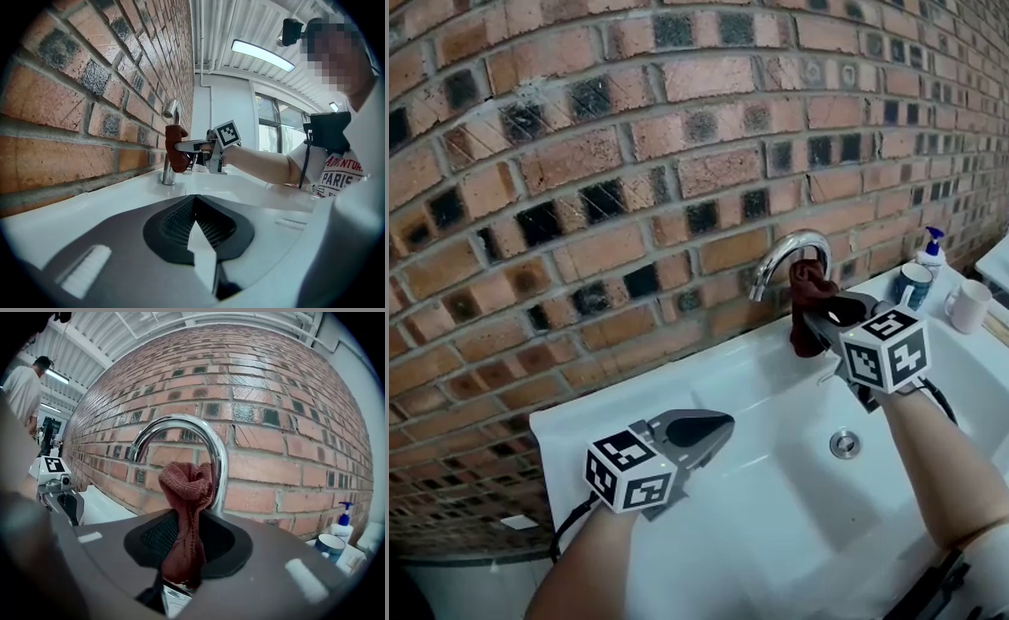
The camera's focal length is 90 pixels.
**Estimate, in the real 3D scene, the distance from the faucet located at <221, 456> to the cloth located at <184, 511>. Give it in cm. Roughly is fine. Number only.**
7

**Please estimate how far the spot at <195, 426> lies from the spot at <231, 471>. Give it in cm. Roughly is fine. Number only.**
11

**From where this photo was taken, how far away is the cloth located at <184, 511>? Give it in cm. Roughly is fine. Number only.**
10

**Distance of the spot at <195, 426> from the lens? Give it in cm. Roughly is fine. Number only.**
11

